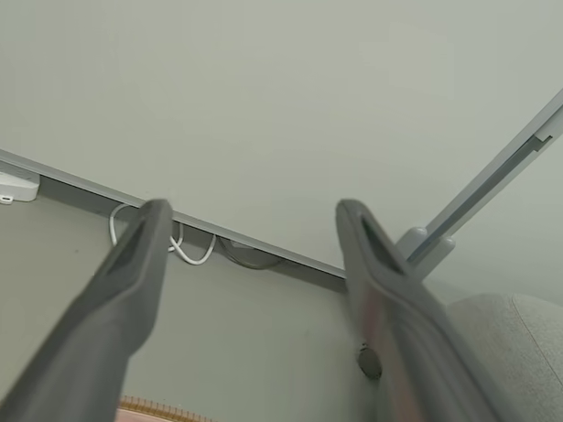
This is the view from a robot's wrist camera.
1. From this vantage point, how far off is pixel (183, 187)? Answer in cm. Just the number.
74.9
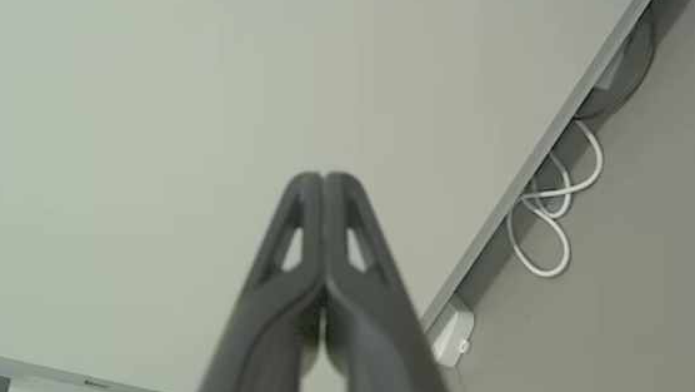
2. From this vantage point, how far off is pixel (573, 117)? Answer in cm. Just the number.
83.1
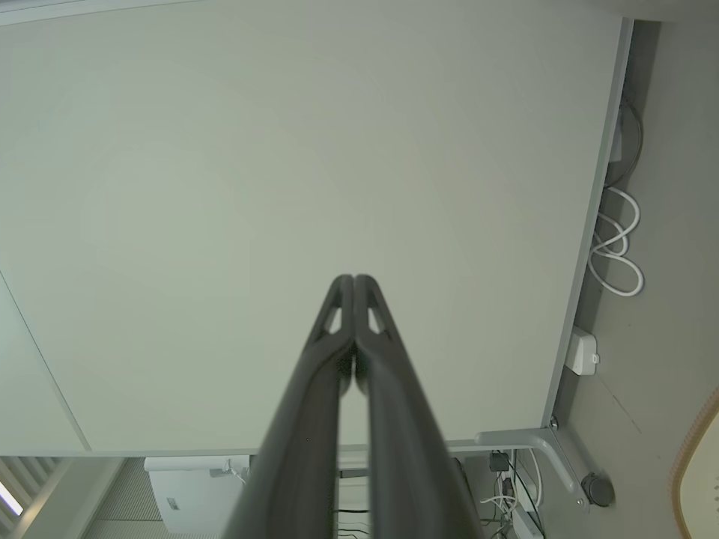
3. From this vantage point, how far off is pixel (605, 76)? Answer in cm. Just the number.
57.0
